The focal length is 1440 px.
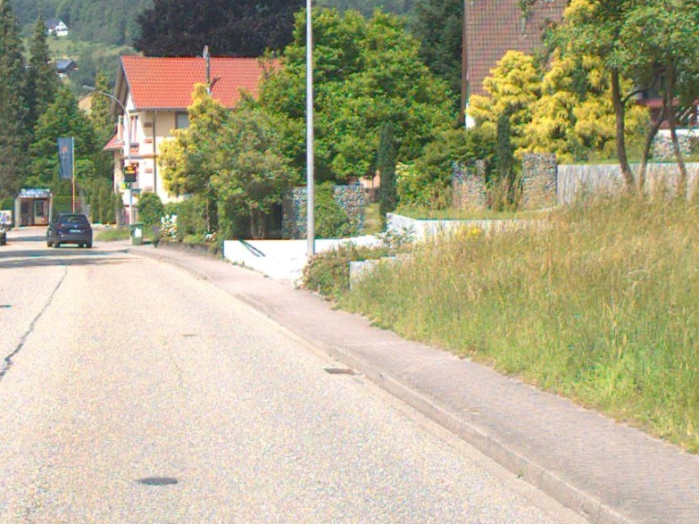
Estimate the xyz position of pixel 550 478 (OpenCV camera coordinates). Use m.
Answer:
(1.16, 1.20, 8.65)

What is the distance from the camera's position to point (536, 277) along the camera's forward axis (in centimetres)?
1526

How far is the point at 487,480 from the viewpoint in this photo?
8903mm

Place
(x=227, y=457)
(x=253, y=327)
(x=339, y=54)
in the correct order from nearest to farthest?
(x=227, y=457) → (x=253, y=327) → (x=339, y=54)

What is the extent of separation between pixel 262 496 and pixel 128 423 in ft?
10.0

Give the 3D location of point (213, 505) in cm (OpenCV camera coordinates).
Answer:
(-74, 126, 784)

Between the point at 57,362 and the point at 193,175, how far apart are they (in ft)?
120

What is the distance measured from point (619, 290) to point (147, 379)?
446 centimetres

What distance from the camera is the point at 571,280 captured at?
14268mm

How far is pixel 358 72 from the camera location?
57383 mm

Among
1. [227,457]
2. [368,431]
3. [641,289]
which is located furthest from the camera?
[641,289]

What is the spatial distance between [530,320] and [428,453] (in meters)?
4.73

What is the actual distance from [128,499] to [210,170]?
144 ft

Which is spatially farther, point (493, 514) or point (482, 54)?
point (482, 54)

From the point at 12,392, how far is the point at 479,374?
422cm

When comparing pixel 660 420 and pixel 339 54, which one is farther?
pixel 339 54

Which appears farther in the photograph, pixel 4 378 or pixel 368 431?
pixel 4 378

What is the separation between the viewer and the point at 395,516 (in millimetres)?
7659

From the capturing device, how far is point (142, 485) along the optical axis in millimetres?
8393

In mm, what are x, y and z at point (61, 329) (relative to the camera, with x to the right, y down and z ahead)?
(-3963, 903, 19617)

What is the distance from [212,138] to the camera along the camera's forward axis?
169 ft

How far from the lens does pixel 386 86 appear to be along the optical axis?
56051 mm

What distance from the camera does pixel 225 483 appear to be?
8.42 metres
